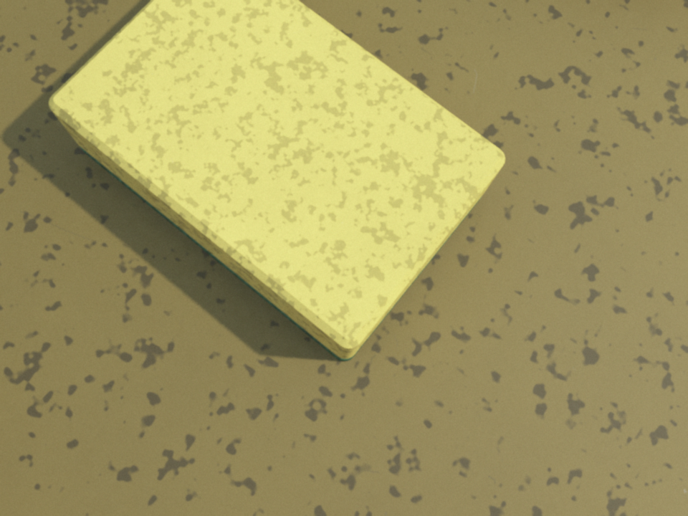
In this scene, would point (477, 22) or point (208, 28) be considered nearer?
point (208, 28)

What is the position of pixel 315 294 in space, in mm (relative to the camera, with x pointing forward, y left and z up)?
(184, 7, -10)

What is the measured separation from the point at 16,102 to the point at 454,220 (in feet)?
0.490

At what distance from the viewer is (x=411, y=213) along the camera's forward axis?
7.51 inches

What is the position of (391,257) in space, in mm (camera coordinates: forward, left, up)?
(187, -13, 0)

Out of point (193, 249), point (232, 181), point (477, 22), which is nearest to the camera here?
point (232, 181)

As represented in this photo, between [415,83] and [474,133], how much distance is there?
4.8cm

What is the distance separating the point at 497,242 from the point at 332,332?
7.2cm

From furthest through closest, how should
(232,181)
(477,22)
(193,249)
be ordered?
(477,22) → (193,249) → (232,181)

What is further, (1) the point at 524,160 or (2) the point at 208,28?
(1) the point at 524,160

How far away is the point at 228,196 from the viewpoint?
190mm

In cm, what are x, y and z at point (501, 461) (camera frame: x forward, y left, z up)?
(20.7, -4.7, -6.1)

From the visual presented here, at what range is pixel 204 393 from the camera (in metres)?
0.208

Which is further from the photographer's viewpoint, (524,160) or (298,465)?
(524,160)

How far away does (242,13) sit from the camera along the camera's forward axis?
20.4cm

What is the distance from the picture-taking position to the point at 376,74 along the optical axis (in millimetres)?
201

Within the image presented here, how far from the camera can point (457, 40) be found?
0.243 metres

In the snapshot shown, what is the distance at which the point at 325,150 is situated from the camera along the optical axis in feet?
0.638

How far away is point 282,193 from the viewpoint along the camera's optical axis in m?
0.191

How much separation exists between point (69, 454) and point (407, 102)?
14.1cm

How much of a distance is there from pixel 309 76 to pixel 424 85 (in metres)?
0.054

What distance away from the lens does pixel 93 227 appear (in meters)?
0.220

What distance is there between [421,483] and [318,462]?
0.101ft
